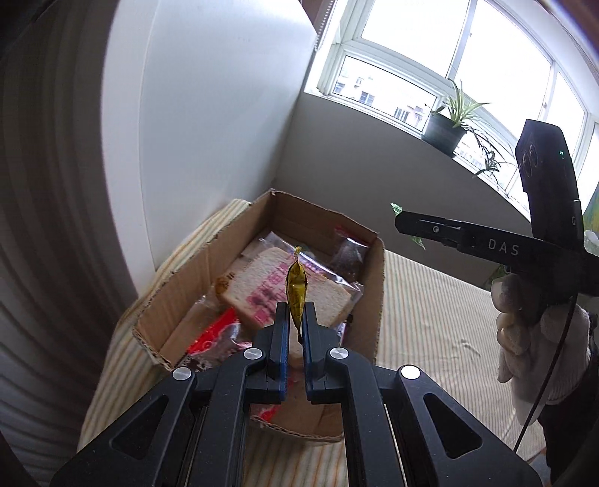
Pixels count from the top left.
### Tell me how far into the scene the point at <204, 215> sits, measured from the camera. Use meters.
0.311 m

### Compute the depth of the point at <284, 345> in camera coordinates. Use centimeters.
8.5 cm

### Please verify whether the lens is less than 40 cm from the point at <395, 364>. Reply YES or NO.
YES

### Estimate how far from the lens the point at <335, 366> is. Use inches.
2.9 in

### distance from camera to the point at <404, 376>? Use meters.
0.062 m

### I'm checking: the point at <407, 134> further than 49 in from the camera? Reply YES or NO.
NO

